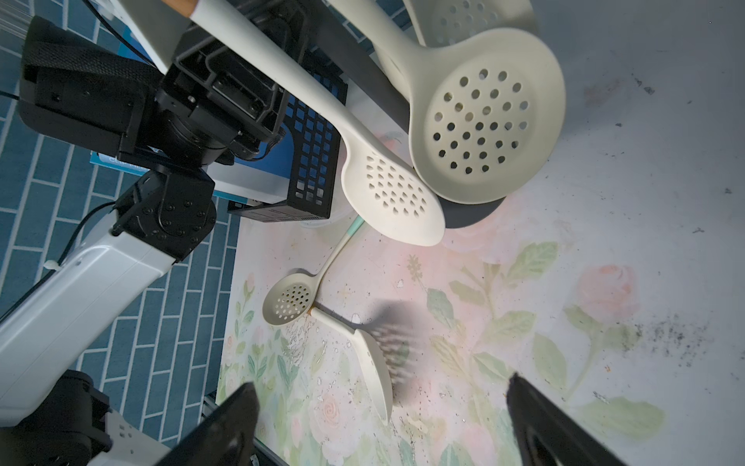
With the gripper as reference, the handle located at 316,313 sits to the left.
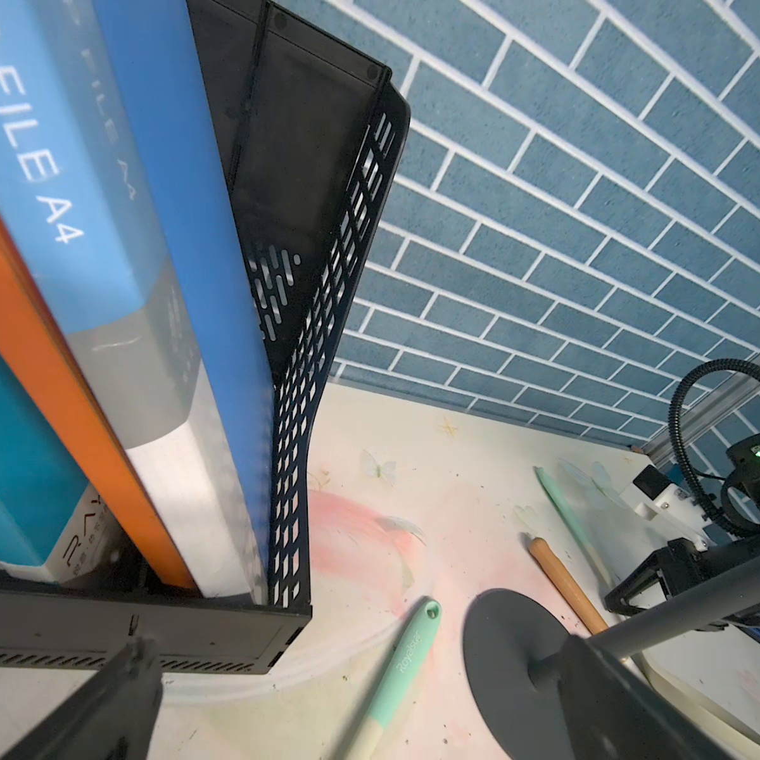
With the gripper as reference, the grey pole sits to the right.
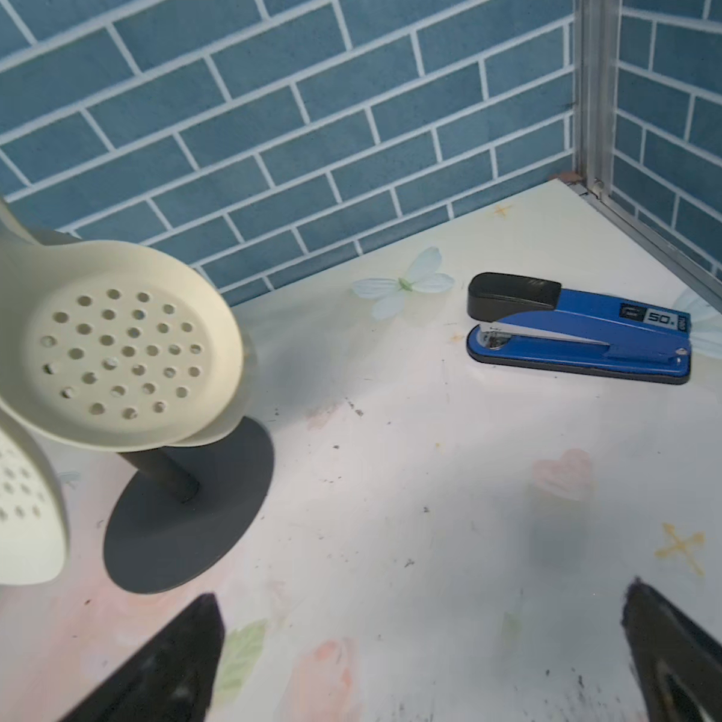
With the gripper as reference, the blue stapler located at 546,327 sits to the right.
